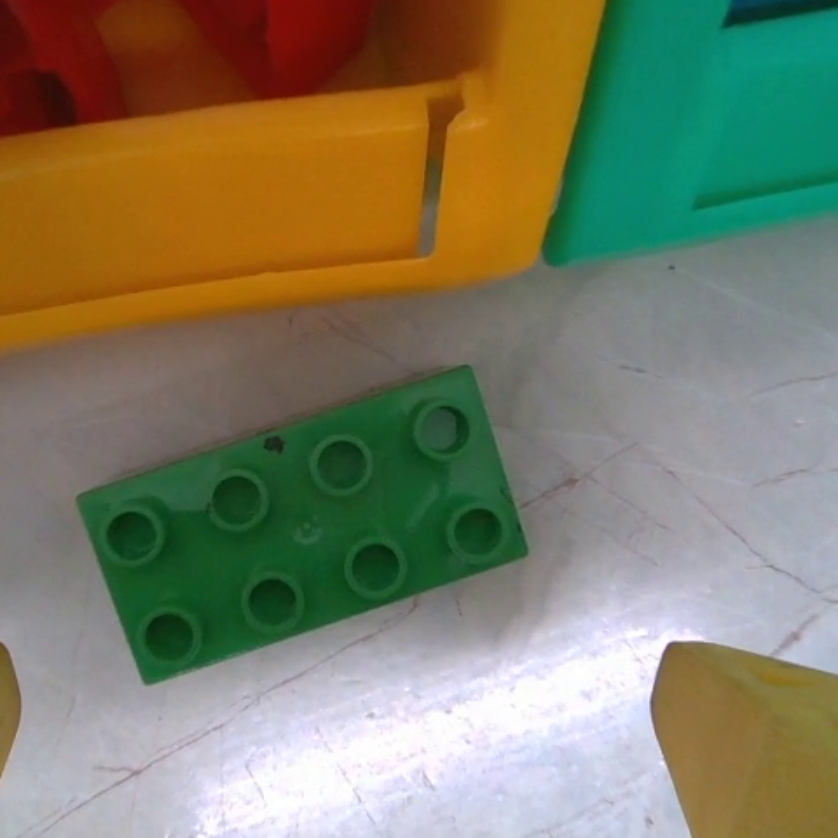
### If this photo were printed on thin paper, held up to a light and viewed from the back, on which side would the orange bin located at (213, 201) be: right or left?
right

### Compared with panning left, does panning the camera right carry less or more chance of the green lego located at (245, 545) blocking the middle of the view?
less

